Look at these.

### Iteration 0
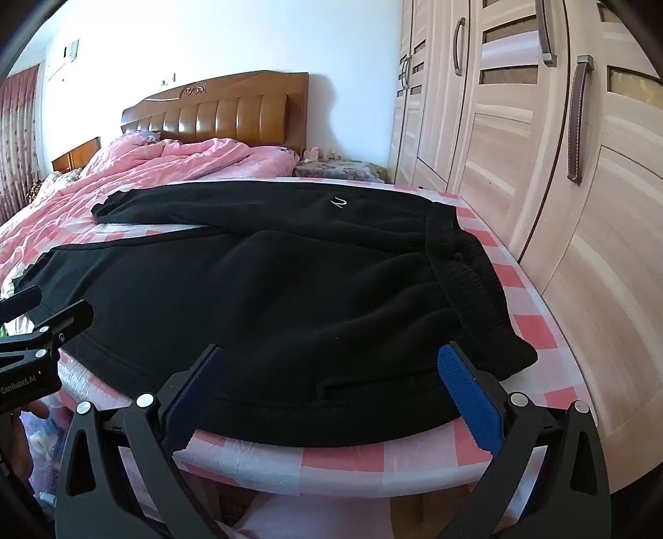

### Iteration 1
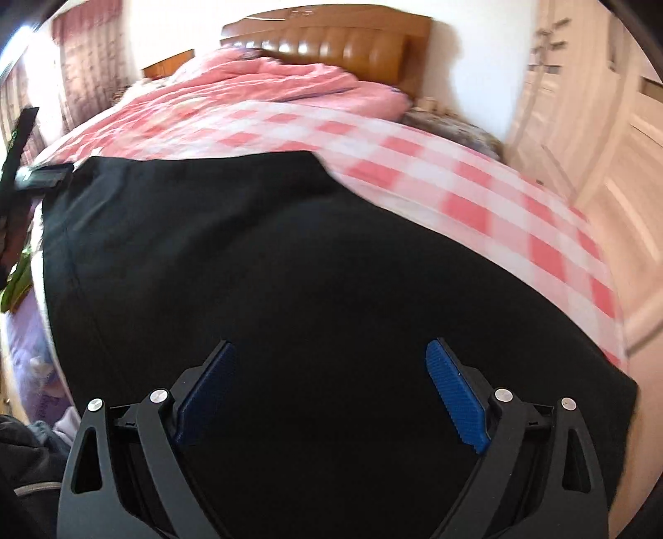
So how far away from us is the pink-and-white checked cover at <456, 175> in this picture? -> Roughly 30.3cm
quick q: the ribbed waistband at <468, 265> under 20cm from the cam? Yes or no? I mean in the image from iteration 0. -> No
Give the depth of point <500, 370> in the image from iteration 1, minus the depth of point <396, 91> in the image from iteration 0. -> -125.7cm
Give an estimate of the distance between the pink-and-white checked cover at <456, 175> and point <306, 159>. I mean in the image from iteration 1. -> Roughly 21.1cm
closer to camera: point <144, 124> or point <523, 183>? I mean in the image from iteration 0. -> Point <523, 183>
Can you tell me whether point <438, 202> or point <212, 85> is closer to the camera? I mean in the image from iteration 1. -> Point <438, 202>
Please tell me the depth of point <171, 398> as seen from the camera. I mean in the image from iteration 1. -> Roughly 6.4cm
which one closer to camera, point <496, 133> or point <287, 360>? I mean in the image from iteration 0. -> Point <287, 360>
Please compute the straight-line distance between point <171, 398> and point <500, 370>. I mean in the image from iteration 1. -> Roughly 17.9cm
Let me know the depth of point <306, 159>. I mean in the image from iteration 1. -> Roughly 22.8cm
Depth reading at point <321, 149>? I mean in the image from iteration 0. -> Roughly 174.1cm
